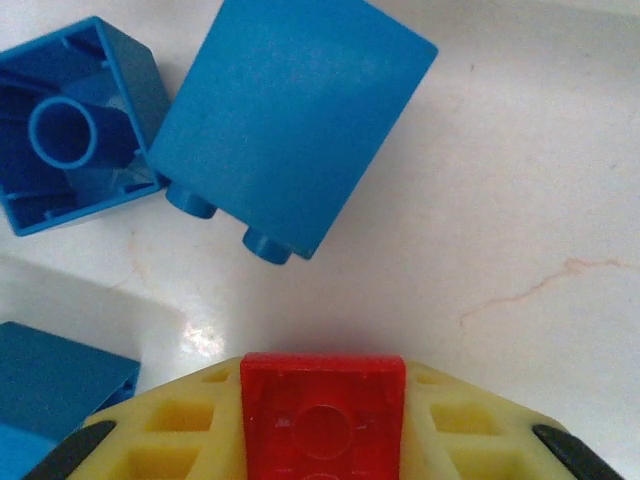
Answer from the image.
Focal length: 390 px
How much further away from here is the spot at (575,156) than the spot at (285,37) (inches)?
1
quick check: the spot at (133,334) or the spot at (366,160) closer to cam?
spot at (366,160)
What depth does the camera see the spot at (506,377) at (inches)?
4
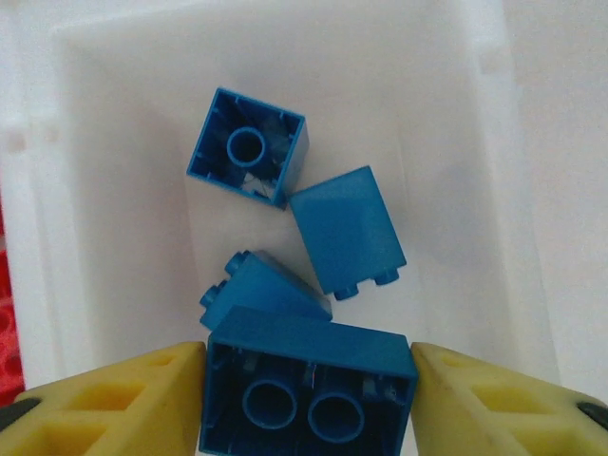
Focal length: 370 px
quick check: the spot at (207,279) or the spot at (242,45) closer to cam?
spot at (242,45)
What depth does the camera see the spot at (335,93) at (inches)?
6
